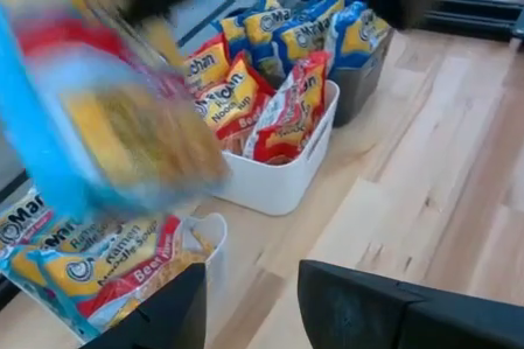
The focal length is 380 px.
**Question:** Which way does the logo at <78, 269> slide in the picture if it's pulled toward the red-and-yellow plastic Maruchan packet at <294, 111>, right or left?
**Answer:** right

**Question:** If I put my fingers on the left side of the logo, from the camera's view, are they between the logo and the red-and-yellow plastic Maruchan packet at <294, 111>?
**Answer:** no

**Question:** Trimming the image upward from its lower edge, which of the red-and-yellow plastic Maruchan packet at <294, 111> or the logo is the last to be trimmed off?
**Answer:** the red-and-yellow plastic Maruchan packet

